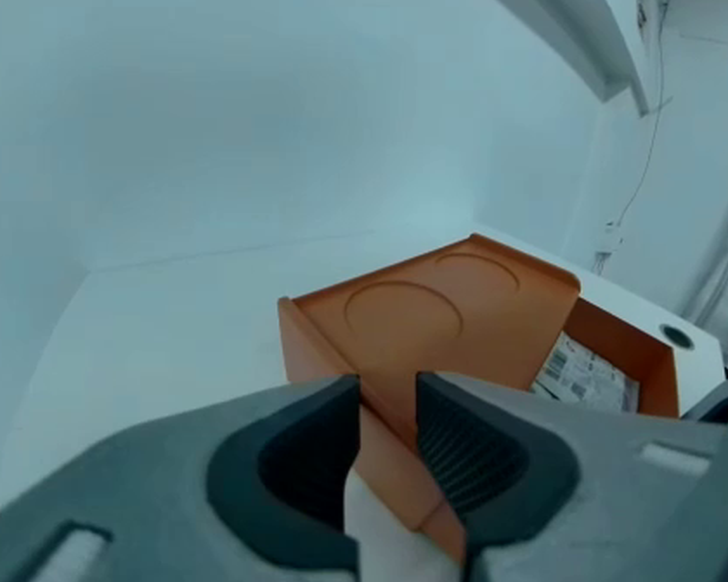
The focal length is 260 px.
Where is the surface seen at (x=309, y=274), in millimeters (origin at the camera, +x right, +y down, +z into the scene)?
(-76, -22, 363)

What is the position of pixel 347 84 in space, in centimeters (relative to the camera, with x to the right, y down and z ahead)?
(-3.3, -32.2, 33.5)

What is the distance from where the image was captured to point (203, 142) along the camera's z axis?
0.296 meters

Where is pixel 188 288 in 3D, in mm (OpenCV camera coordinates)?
(-225, 2, 307)

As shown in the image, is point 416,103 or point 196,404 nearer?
point 196,404

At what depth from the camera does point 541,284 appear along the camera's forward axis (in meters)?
0.195

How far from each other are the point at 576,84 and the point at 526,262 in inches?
39.17

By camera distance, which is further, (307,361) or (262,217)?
(262,217)

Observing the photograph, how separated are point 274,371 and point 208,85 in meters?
0.358

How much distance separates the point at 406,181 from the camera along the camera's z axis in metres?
0.488

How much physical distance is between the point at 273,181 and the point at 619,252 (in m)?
2.046

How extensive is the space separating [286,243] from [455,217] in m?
0.415

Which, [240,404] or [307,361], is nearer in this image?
[240,404]

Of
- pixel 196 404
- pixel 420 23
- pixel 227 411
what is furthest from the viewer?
pixel 420 23

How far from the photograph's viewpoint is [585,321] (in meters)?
0.219

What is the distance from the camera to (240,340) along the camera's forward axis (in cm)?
25.6

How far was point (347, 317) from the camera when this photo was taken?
0.154 meters

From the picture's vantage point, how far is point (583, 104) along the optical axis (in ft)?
2.162

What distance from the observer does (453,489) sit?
78mm

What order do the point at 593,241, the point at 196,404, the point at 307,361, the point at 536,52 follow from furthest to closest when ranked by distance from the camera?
the point at 593,241 → the point at 536,52 → the point at 196,404 → the point at 307,361

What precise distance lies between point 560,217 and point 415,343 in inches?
48.64

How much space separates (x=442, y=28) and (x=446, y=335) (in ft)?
1.814

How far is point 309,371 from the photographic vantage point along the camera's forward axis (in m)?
0.148
